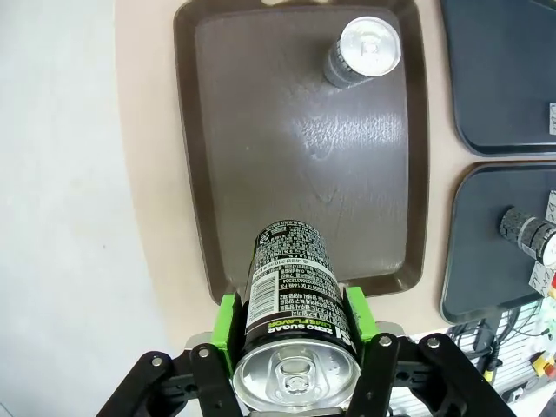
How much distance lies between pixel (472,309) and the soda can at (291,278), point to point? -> about 46.7 centimetres
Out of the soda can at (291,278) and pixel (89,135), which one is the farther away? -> pixel (89,135)
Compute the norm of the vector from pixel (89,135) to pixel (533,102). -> about 72.7 centimetres
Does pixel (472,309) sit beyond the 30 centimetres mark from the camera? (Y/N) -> Y
